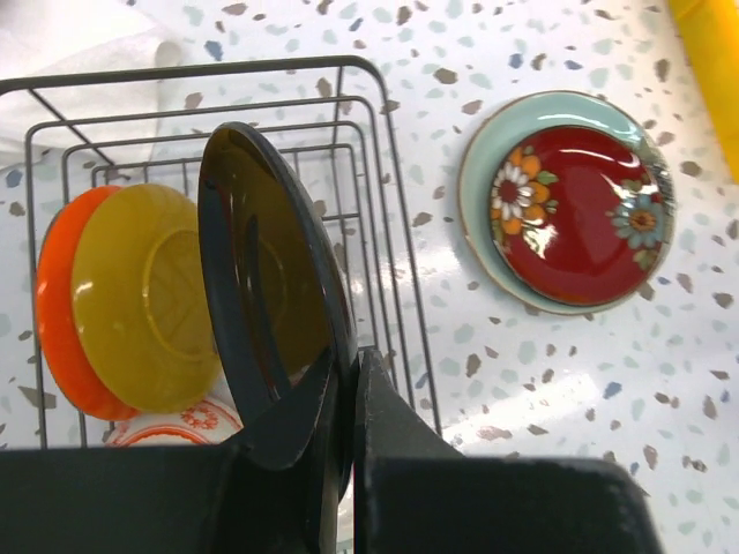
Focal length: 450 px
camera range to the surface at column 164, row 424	11.8 inches
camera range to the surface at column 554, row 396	15.4 inches
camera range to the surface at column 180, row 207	10.6 inches
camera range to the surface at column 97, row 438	14.0 inches
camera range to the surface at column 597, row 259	15.3 inches
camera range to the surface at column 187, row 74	11.0 inches
